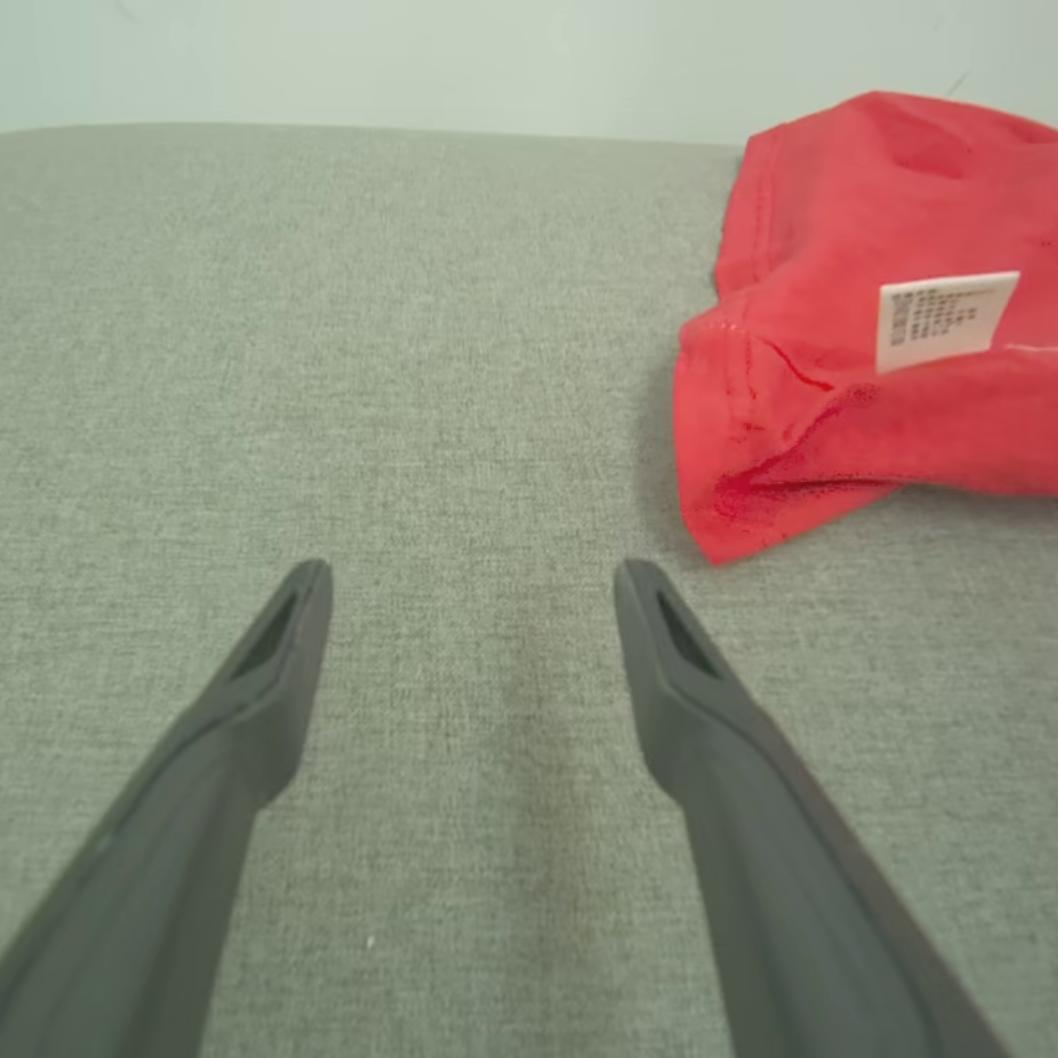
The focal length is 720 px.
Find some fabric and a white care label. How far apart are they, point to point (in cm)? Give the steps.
Fabric: at (137, 362), depth ≈ 20.0 cm
White care label: at (941, 313), depth ≈ 15.2 cm
Difference in the image plane ≈ 19.4 cm
Depth difference = 20.0 - 15.2 = 4.8 cm
Straight-line distance = sqrt(difference in the image plane^2 + depth difference^2) = sqrt(19.4^2 + 4.8^2) = 20.0 cm
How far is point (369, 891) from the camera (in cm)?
12.1
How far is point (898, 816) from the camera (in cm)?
12.9
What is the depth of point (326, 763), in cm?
13.3
